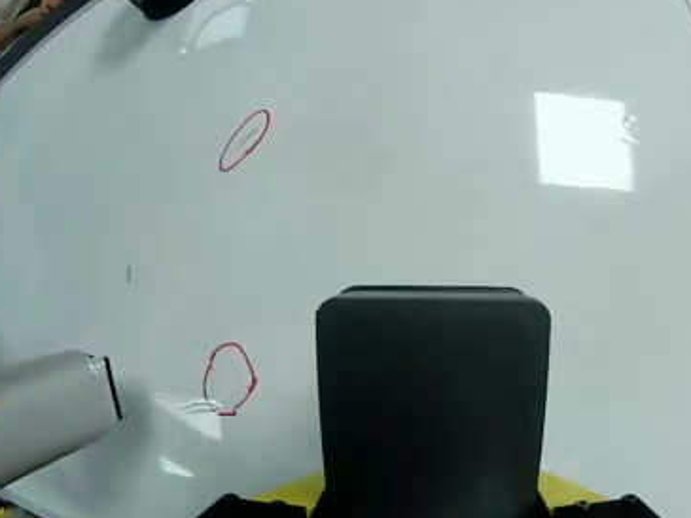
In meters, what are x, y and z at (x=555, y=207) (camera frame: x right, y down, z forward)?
(0.113, -0.032, 0.197)

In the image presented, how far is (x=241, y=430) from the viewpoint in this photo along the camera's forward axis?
0.766 feet

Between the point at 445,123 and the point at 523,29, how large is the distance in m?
0.091

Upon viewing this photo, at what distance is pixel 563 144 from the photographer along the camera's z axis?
19.9 cm

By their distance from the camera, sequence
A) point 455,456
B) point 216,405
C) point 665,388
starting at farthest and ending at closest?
point 216,405 > point 665,388 > point 455,456

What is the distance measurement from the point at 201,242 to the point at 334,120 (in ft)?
0.368

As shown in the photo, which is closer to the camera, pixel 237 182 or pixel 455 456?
pixel 455 456

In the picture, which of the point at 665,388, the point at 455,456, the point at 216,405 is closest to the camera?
the point at 455,456

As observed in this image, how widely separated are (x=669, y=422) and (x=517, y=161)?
184 millimetres

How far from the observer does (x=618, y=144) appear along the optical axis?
19.0 cm

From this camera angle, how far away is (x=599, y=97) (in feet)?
0.639

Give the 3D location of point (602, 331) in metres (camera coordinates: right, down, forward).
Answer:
(0.141, 0.036, 0.184)

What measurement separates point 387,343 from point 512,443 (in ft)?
0.113

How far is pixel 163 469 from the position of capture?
0.819 feet

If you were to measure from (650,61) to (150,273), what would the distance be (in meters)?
0.370

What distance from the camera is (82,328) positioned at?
0.277 meters

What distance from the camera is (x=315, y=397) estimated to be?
0.729 ft

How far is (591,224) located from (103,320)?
34.2 cm

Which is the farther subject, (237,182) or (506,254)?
(237,182)

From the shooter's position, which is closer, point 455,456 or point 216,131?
point 455,456

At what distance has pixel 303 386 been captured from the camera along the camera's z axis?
0.224 m

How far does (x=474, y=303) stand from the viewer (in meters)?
0.076

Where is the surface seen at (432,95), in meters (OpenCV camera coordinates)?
(0.047, -0.099, 0.220)
